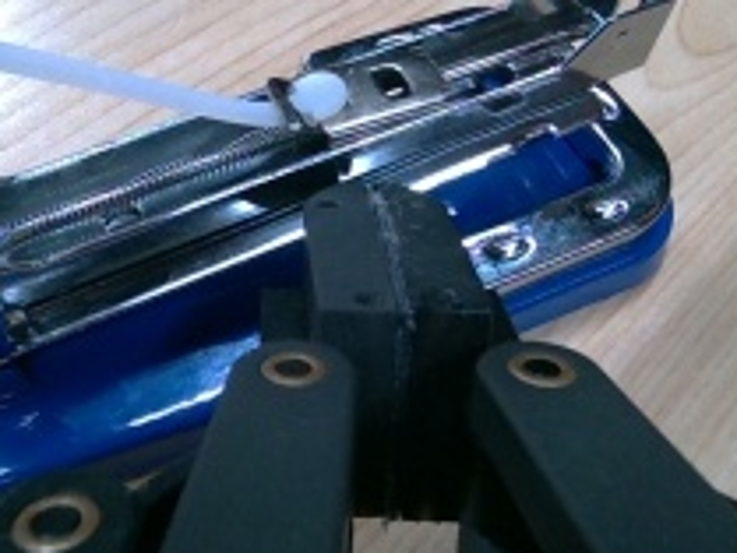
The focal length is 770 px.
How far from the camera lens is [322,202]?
0.089 metres

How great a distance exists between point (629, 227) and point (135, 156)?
74 millimetres

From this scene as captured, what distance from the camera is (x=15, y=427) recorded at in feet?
0.318

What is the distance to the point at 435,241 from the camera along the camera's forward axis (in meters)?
0.080

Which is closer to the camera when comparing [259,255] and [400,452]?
[400,452]

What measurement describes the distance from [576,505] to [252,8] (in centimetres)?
13.5

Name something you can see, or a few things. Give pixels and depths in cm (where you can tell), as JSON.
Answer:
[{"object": "metal staple channel", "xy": [322, 149], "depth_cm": 10.5}, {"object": "white plastic pusher rod", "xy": [75, 72]}, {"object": "blue stapler", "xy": [245, 336]}]

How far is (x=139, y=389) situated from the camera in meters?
0.102

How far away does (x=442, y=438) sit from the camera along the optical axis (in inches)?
2.89

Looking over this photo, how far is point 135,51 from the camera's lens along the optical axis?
150mm

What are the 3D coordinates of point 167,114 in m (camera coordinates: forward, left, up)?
(0.141, 0.038, 0.031)

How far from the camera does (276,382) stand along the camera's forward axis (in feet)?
0.203

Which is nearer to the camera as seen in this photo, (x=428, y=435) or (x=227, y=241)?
(x=428, y=435)

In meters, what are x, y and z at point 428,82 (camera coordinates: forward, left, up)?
(0.113, -0.009, 0.029)

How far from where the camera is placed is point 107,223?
9.5 centimetres

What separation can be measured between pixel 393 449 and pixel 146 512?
1.02 inches

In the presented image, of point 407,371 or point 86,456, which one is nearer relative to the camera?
point 407,371

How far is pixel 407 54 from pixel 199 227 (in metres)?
0.042
